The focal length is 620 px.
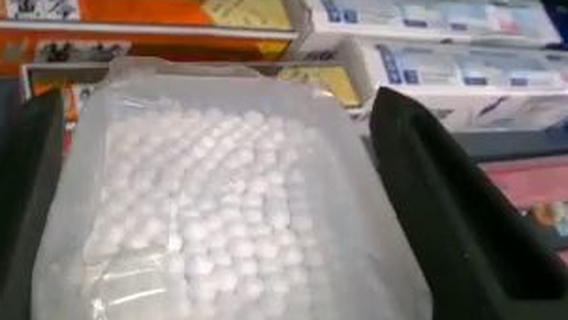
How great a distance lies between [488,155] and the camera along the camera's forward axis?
45.5 centimetres

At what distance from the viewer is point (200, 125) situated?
11.0cm

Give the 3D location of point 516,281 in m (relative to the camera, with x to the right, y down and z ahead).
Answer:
(0.031, 0.016, 0.093)

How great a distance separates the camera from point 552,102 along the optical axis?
0.448 m

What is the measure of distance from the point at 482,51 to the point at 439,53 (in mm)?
38

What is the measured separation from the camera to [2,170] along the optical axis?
94mm

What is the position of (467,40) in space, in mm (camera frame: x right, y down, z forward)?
(113, -77, 422)

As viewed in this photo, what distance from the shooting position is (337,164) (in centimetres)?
11.4

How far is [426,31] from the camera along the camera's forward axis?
403 mm

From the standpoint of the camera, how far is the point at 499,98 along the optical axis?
1.360 feet

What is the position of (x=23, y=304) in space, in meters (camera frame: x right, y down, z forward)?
(-0.037, 0.021, 0.085)

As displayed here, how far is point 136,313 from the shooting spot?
0.087 meters

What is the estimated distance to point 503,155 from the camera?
0.463m
